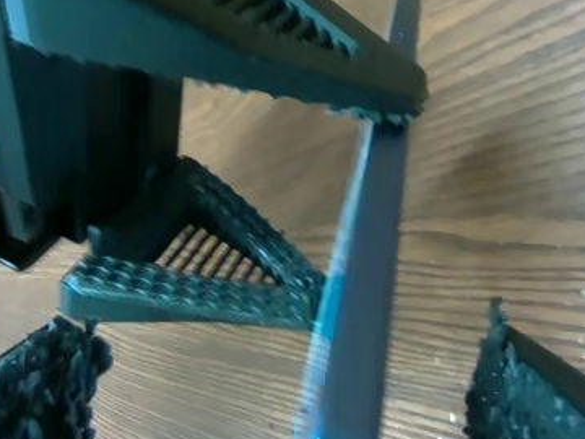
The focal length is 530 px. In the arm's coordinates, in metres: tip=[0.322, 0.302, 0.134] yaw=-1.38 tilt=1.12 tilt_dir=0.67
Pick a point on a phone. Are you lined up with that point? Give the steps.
Phone: at (368, 256)
Spot straight below the gripper: (576, 394)
Error right in the image ≈ 0.021 m (measured parallel to the ground, though from here the point appears left of the landing spot)
Error up in the image ≈ 0.011 m
Image right, in the arm's axes = (cos(yaw), sin(yaw)) = (cos(-1.38), sin(-1.38)) = (0.190, -0.982)
Image up, in the arm's axes = (-sin(yaw), cos(yaw)) = (0.982, 0.190)
Move = error right * image right + error up * image up = 0.021 * (0.190, -0.982) + 0.011 * (0.982, 0.190) = (0.015, -0.019) m
Goal = tip + move = (0.322, 0.302) + (0.015, -0.019) = (0.337, 0.283) m
Length of the move = sqrt(0.015^2 + (-0.019)^2) = 0.024 m
Lined up (within 0.02 m)? 0.024 >= 0.02, so no
